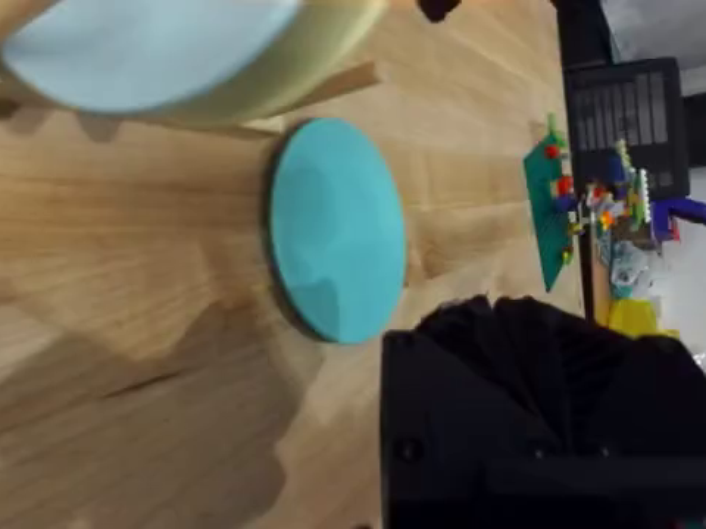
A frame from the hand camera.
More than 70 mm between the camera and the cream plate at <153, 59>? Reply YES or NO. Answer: YES
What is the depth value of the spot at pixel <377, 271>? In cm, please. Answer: Maybe 29.6 cm.
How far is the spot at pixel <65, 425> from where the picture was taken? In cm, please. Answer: It's about 15.8 cm away.
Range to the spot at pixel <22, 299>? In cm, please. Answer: Depth: 15.2 cm.
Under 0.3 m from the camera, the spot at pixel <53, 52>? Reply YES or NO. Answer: YES
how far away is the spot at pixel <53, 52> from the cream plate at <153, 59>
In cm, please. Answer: Roughly 2.7 cm.
